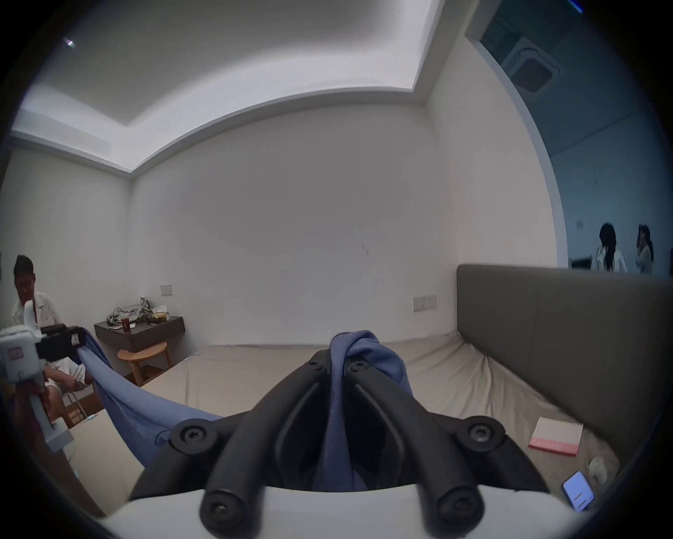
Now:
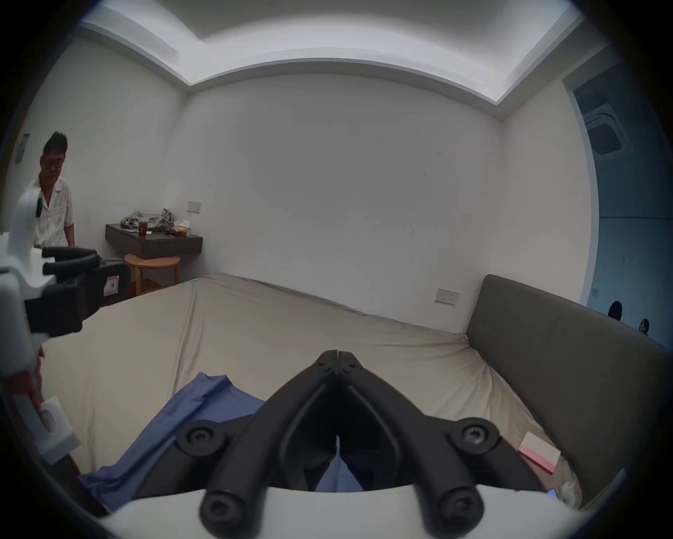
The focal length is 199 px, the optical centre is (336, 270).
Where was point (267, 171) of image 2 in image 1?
[218, 240]
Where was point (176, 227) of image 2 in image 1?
[155, 314]
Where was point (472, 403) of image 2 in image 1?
[470, 409]
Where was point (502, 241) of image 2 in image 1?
[461, 227]
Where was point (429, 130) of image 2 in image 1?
[354, 147]
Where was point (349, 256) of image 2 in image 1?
[316, 298]
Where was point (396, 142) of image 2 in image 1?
[325, 172]
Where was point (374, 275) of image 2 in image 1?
[345, 308]
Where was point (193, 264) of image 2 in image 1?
[180, 345]
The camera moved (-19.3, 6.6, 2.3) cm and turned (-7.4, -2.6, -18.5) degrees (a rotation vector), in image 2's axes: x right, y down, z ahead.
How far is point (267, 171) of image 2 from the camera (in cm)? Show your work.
Match in image 1: (218, 240)
Lens distortion: too large to triangulate
Depth by eye ≈ 132.1 cm
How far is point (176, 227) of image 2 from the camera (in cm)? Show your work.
Match in image 1: (155, 314)
Lens distortion: too large to triangulate
Depth by eye ≈ 125.9 cm
